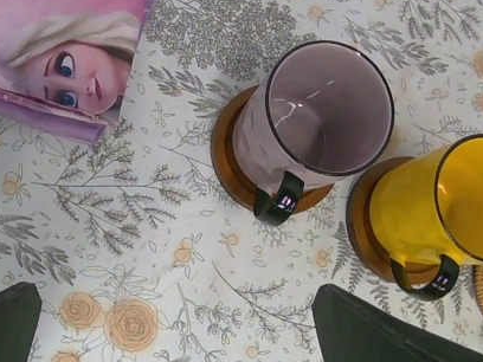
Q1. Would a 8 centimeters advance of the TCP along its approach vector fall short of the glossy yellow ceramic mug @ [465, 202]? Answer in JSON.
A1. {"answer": true}

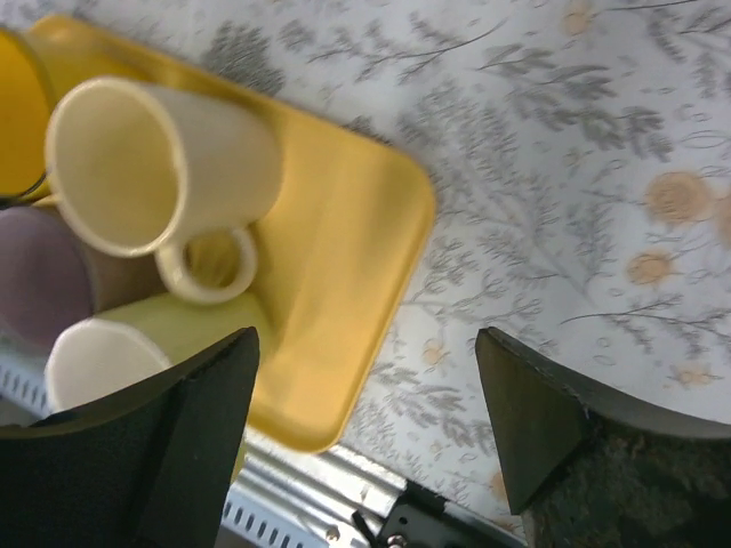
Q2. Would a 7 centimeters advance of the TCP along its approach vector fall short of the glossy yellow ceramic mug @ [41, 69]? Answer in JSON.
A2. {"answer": true}

